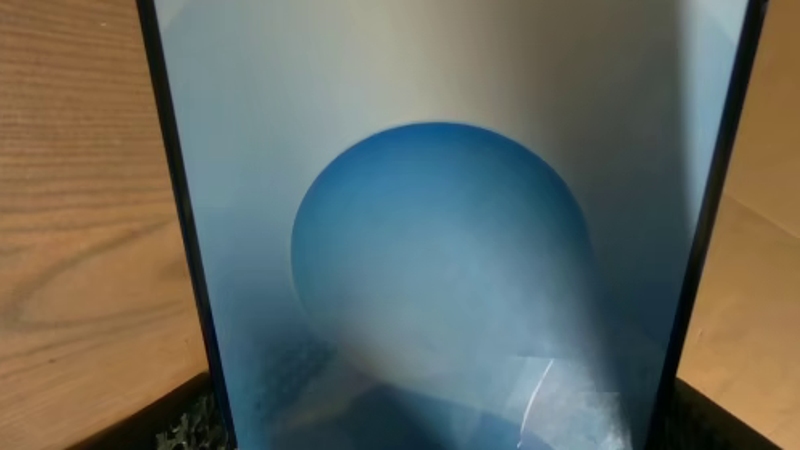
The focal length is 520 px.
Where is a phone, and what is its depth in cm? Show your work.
Pixel: (448, 95)
Endpoints: (180, 217), (712, 217)
Size in pixels = 712 − 180 = 532 px
True size ≈ 7.7 cm
Distance from the camera = focal length × true size ÷ size in pixels = 520 × 7.7 ÷ 532 = 7.5 cm
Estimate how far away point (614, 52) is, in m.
0.066
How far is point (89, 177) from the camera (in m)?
0.246
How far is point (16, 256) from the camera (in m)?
0.240
